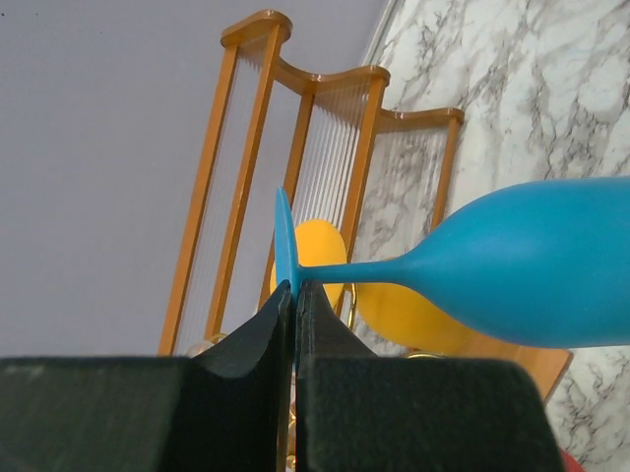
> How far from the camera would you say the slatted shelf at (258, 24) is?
Looks like 412 mm.
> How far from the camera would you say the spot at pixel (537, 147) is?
Looks like 486 mm.
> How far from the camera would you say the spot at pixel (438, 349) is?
Looks like 337 mm.
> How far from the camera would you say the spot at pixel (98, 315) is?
Looks like 597 mm.
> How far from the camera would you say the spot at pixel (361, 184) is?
Looks like 467 mm.
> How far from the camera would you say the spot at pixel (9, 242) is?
Looks like 487 mm.
